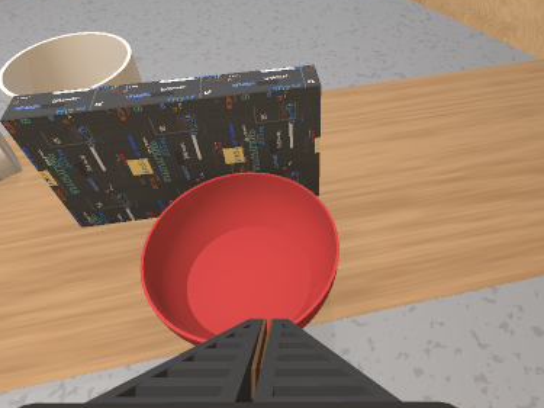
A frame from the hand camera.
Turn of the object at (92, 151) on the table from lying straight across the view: 6°
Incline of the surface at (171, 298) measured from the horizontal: 60°
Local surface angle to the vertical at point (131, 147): 0°
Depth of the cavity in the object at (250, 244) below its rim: 4.3 centimeters
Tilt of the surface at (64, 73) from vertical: 2°
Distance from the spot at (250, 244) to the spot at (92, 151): 12.3 centimeters
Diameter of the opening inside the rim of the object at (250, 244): 11.6 centimeters
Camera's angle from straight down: 39°
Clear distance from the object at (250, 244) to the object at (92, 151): 0.5 centimeters
